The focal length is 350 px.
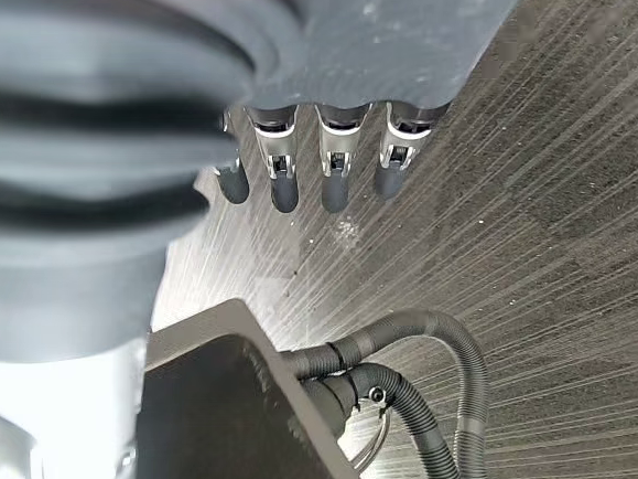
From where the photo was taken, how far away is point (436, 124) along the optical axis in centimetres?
65.3

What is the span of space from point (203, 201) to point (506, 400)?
88.2 cm

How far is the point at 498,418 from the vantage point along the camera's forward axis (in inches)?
30.79

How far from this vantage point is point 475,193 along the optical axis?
2.132 feet

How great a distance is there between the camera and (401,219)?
0.77 metres

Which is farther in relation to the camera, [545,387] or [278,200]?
[545,387]

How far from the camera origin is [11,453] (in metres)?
0.08

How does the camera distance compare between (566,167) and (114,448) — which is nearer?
(114,448)

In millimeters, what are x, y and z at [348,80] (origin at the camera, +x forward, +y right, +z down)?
(78, 6, -35)

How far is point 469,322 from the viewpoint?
74.6cm

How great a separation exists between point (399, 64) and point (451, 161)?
63.5 centimetres

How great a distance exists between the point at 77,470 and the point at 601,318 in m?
0.73

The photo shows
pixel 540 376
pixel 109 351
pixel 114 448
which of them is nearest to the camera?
pixel 109 351

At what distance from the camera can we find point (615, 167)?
0.51 meters

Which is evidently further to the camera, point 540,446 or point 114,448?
point 540,446

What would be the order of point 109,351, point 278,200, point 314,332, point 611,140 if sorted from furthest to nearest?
point 314,332, point 611,140, point 278,200, point 109,351

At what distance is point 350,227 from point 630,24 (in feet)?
1.88

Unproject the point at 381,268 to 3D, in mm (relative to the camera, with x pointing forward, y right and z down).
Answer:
(848, 152, 72)

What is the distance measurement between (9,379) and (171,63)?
6.3 cm

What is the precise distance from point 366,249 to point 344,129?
0.72 m

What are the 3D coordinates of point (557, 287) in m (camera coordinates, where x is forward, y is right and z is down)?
(0.615, 0.411, 0.084)

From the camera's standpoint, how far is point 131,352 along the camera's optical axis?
7.1 cm

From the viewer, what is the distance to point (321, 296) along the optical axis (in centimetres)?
103.0
